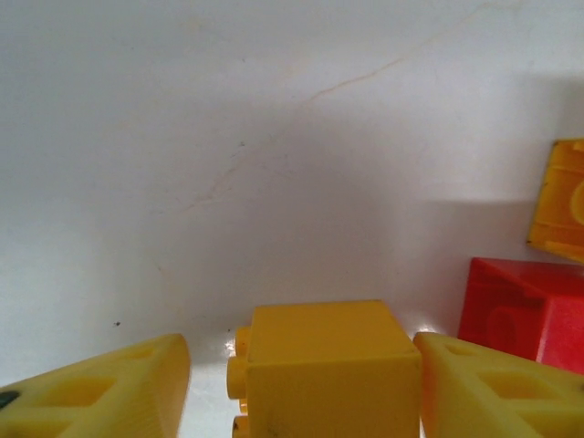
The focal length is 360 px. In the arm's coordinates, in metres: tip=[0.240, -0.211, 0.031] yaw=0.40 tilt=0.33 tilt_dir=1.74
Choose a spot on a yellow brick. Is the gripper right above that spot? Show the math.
Yellow brick: at (328, 365)
Going straight down, the gripper lands at: (298, 352)
Offset right in the picture ≈ 0.005 m
Offset up in the picture ≈ 0.007 m (as if seen from straight overhead; perspective puts the point's pixel below the landing spot)
Picture right, in the arm's axes = (cos(yaw), sin(yaw)) = (cos(0.40), sin(0.40)) = (0.921, 0.389)
Picture up, in the arm's axes = (-sin(yaw), cos(yaw)) = (-0.389, 0.921)
Move = offset right · picture right + offset up · picture up = 0.005 · (0.921, 0.389) + 0.007 · (-0.389, 0.921) = (0.002, 0.008) m
Target = tip + move = (0.240, -0.211) + (0.002, 0.008) = (0.242, -0.203) m
Distance to move = √(0.002² + 0.008²) = 0.008 m
Lined up (within 0.02 m)? 0.008 < 0.02, so yes
